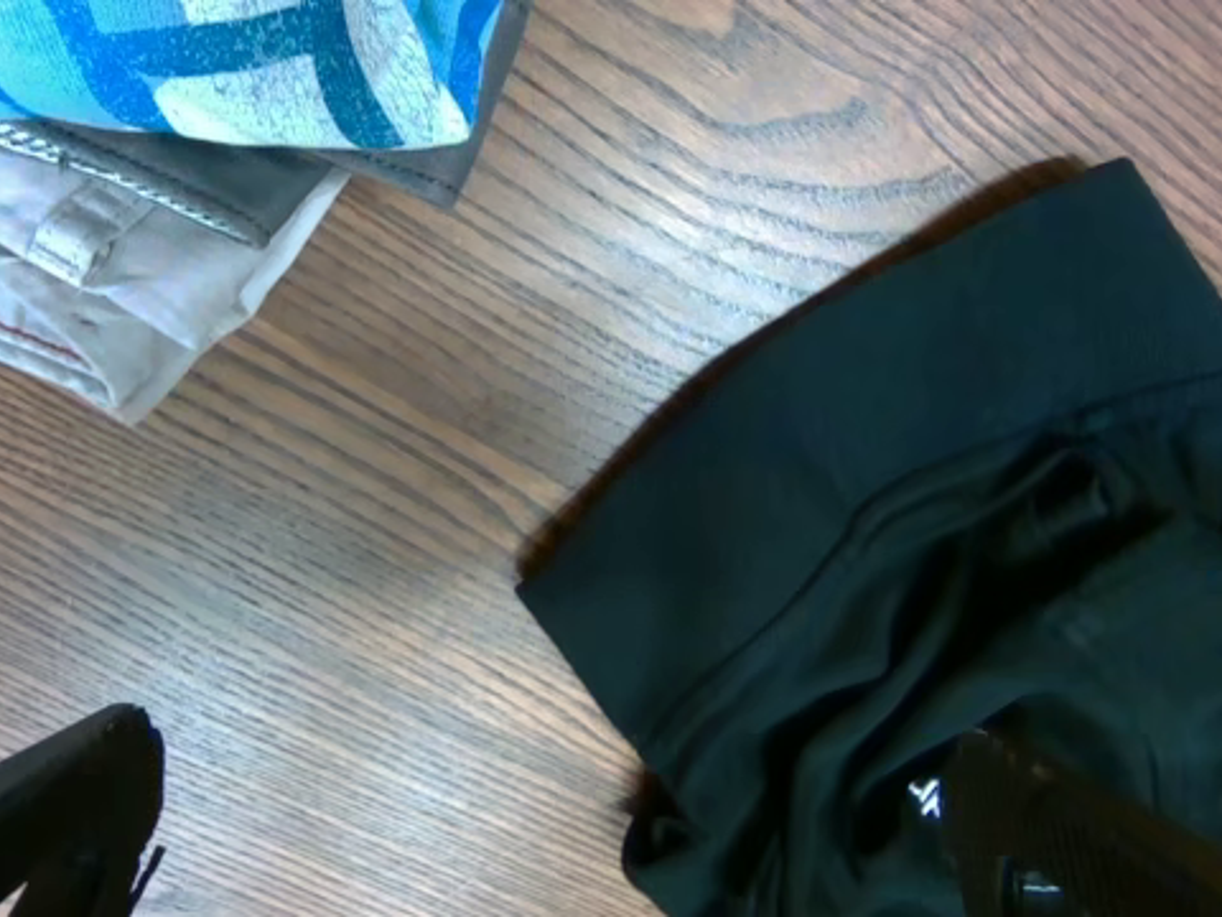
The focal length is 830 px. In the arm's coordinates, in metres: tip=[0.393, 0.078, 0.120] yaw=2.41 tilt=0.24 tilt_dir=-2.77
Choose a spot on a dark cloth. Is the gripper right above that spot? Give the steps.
Dark cloth: at (976, 520)
Spot straight below the gripper: (502, 474)
Gap right in the picture: about 0.120 m
Gap up in the picture: about -0.009 m
Picture right, in the arm's axes = (cos(yaw), sin(yaw)) = (cos(2.41), sin(2.41)) = (-0.744, 0.668)
Picture up, in the arm's axes = (-sin(yaw), cos(yaw)) = (-0.668, -0.744)
Move = gap right * picture right + gap up * picture up = 0.120 * (-0.744, 0.668) + (-0.009) * (-0.668, -0.744) = (-0.083, 0.087) m
New position = tip + move = (0.393, 0.078) + (-0.083, 0.087) = (0.310, 0.165) m
Distance to move = sqrt((-0.083)^2 + 0.087^2) = 0.120 m
Lined up (within 0.02 m)? 0.120 >= 0.02, so no
